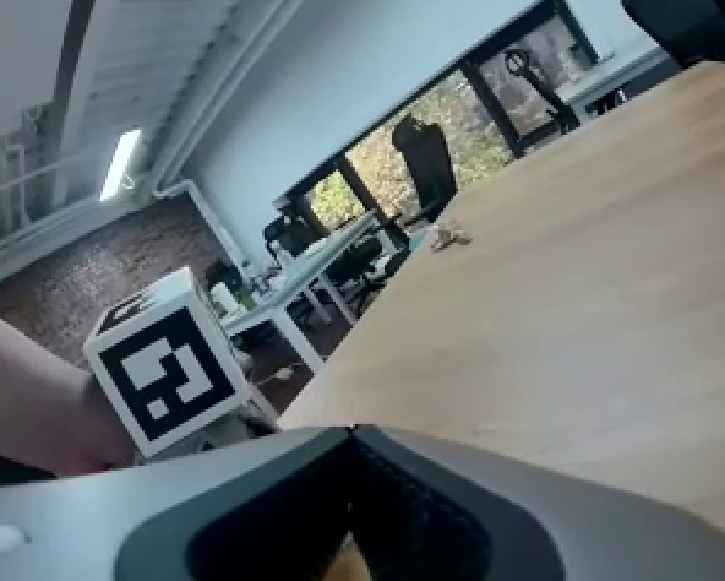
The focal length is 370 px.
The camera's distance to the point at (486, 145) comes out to 3.00 metres.
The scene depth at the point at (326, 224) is 4.27 metres.
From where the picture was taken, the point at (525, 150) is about 2.86 metres away.
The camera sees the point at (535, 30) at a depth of 2.30 metres.
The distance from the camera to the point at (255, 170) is 4.08 metres.
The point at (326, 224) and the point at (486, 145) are 2.03 metres apart.
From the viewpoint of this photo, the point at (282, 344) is 3.84 metres away.
